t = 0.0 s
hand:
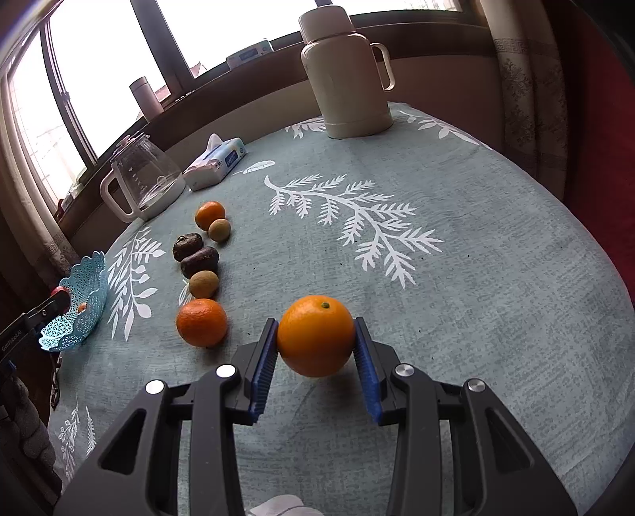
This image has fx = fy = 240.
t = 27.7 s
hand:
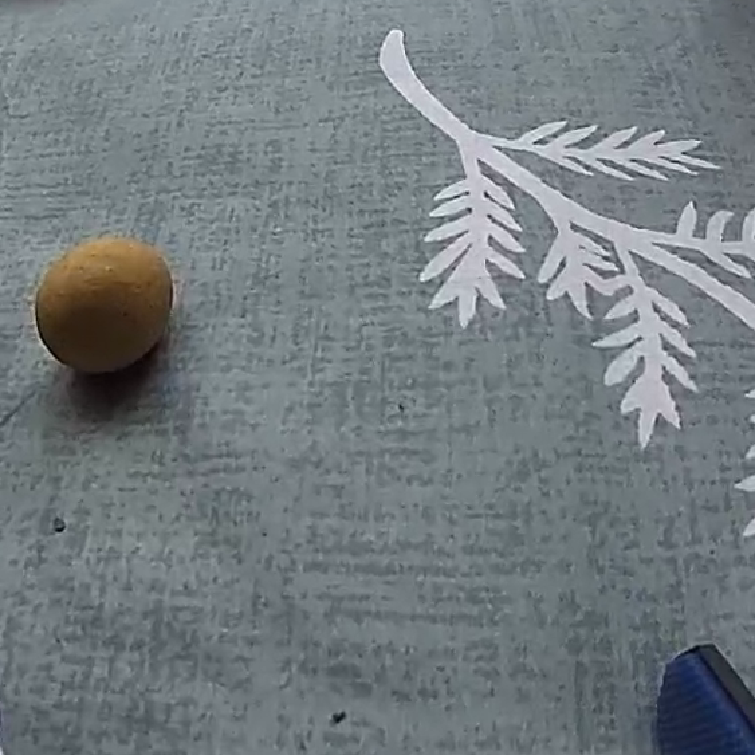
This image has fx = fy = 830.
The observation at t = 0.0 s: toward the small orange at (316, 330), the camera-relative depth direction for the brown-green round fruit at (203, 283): closer
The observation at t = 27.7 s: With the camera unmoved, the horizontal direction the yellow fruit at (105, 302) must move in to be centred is right.
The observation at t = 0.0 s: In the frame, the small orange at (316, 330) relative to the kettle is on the right.
